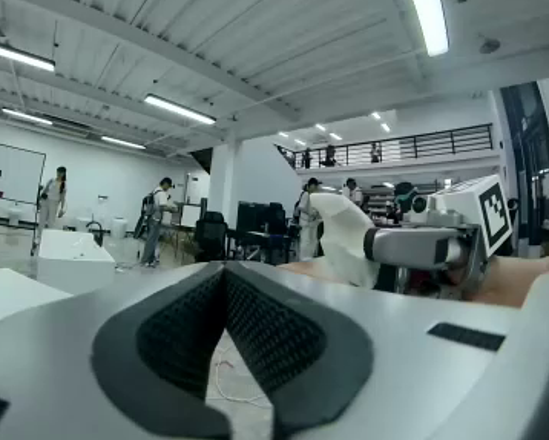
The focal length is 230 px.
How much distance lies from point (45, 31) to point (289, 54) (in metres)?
2.979

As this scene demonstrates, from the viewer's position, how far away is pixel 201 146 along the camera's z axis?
5039mm

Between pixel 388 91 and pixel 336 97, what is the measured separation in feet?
2.596

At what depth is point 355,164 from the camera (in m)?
6.783

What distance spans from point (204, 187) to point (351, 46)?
467.2cm

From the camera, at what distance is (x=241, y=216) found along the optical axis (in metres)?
5.369

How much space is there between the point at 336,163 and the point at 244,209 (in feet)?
10.694

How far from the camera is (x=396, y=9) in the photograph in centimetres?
130.1

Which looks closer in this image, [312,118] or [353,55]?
[353,55]

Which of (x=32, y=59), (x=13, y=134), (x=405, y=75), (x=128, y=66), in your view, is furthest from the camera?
(x=13, y=134)

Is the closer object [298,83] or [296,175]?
[298,83]

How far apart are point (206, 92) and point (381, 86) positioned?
2.624m

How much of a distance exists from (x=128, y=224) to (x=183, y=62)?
4.740m

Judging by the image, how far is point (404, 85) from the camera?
2.725 m

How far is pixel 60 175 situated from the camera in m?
3.375

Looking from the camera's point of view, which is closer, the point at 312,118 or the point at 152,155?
the point at 312,118

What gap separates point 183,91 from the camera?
2.993m

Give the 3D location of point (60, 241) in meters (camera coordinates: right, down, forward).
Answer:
(-3.023, 0.537, 2.575)

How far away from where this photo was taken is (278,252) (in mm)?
4229

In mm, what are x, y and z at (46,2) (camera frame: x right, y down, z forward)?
(-1911, -1752, 755)

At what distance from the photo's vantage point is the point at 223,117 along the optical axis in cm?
380.2

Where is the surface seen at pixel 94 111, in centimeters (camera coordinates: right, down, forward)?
(-388.2, -217.9, 362.2)

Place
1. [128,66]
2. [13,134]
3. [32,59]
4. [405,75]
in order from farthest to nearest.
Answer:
[13,134], [405,75], [128,66], [32,59]
